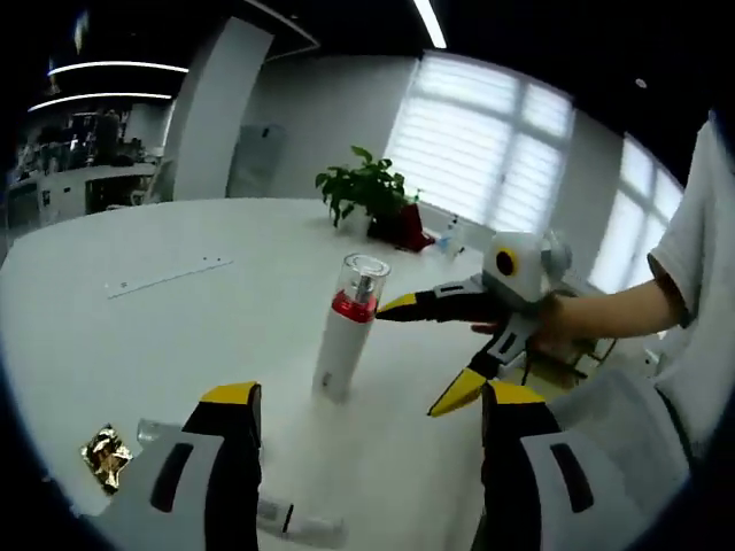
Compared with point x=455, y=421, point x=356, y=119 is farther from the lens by 82.1 inches.
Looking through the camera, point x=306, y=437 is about 8.0 inches away.
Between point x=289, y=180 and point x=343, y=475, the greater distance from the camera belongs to point x=289, y=180.
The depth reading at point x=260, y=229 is 28.4 inches.
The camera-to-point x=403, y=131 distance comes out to 88.8 inches.
